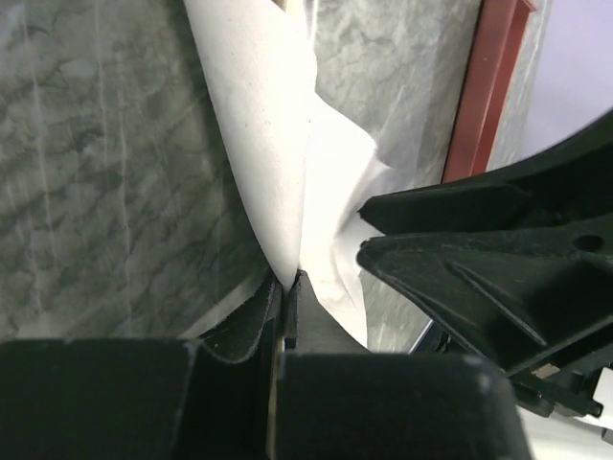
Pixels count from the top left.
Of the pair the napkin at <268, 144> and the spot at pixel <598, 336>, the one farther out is the spot at pixel <598, 336>.
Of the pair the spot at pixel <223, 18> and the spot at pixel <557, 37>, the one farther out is the spot at pixel <557, 37>.
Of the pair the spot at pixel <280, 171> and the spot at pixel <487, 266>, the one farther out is the spot at pixel <487, 266>.
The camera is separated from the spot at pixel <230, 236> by 14.3 centimeters.
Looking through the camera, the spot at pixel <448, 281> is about 14.9 centimeters away.
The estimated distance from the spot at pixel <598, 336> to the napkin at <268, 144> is 14.6 centimeters.
